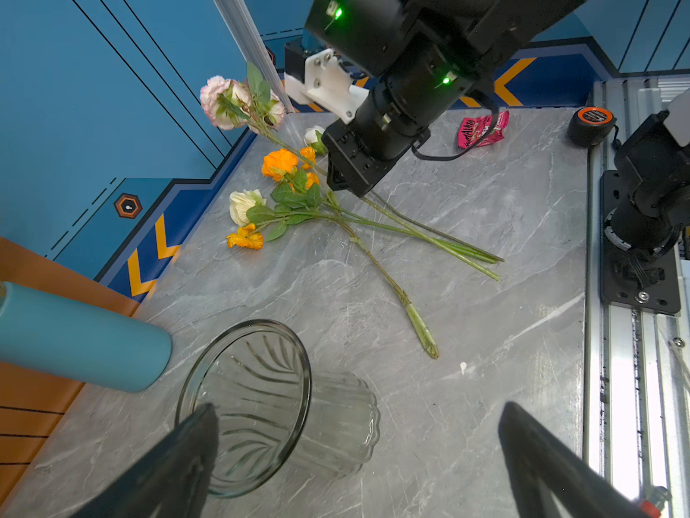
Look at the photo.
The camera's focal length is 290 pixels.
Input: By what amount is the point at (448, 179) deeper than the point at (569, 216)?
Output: Close to 10.1 centimetres.
